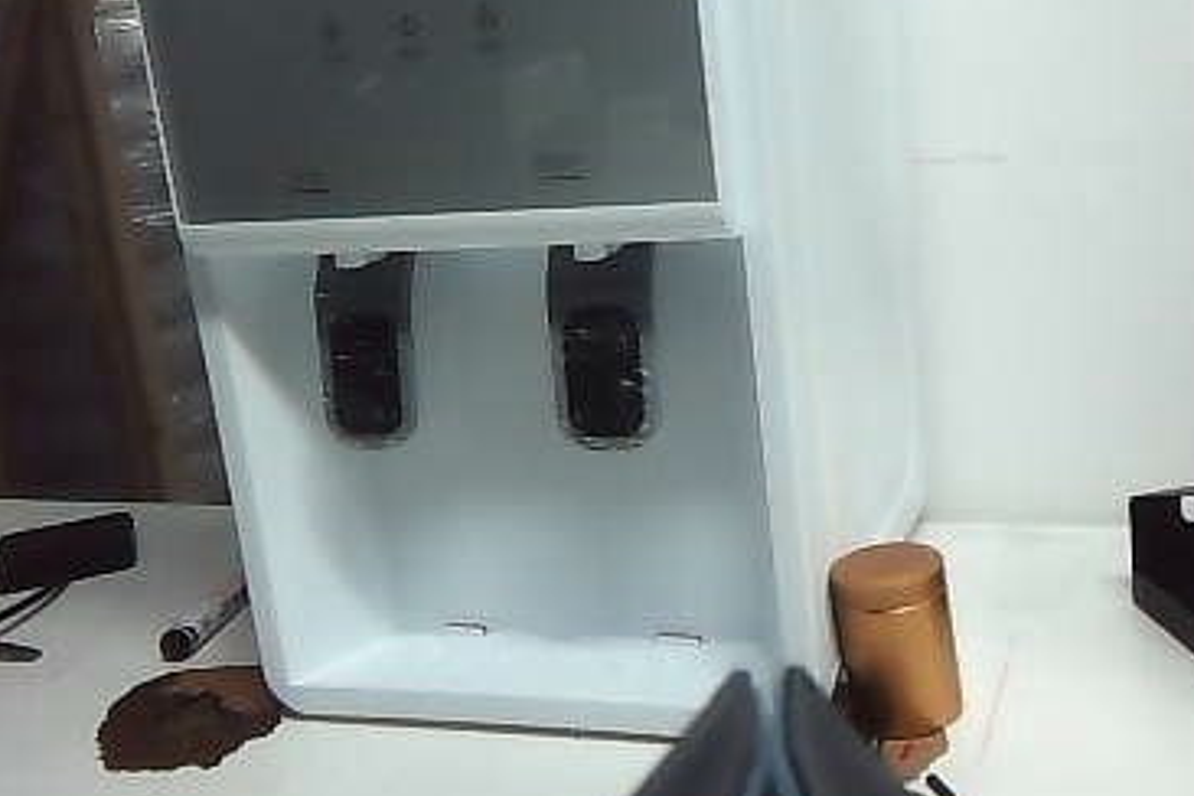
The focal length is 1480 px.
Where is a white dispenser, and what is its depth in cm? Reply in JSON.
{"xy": [513, 4], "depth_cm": 52.4}
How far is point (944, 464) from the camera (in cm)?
80.9
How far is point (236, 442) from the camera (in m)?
0.63
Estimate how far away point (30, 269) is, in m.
2.39
